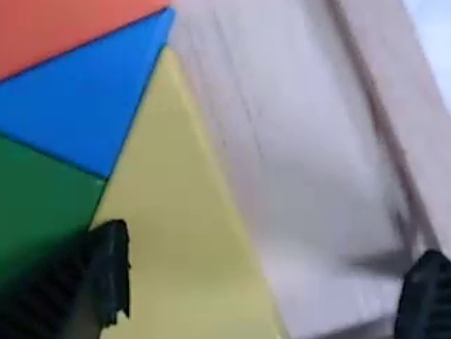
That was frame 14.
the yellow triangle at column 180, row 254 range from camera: 14.2 cm
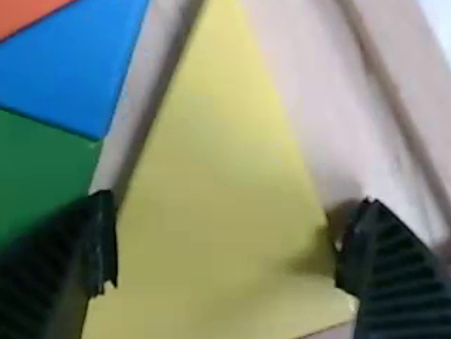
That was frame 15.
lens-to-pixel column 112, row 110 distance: 14.1 cm
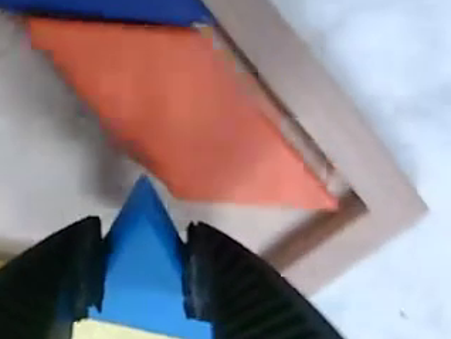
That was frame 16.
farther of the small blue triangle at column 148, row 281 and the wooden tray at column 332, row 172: The wooden tray
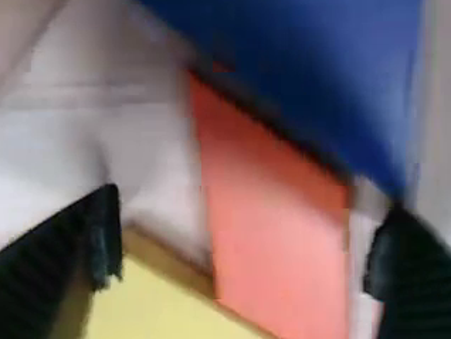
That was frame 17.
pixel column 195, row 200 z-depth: 12.3 cm
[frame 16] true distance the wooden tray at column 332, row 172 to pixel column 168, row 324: 5.1 cm
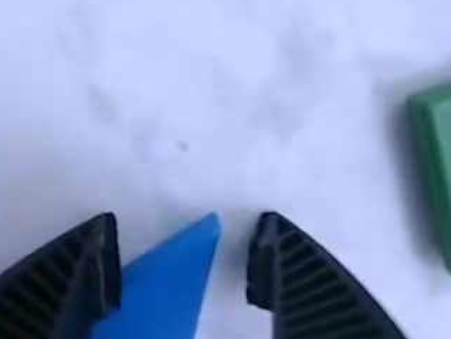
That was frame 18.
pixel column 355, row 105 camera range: 12.8 cm
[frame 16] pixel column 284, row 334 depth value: 9.6 cm
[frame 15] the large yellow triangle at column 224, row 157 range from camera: 14.3 cm
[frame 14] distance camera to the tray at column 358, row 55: 13.4 cm
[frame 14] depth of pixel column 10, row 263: 14.3 cm
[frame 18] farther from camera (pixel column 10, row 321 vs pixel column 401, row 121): Pixel column 401, row 121
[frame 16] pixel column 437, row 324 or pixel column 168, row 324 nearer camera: Pixel column 168, row 324
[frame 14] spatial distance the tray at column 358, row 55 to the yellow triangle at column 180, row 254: 5.7 cm
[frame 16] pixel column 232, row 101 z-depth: 13.7 cm
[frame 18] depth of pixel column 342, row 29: 12.3 cm
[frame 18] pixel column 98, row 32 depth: 12.2 cm
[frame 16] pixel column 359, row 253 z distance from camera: 15.8 cm
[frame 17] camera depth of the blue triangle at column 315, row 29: 9.9 cm
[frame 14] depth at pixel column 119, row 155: 13.6 cm
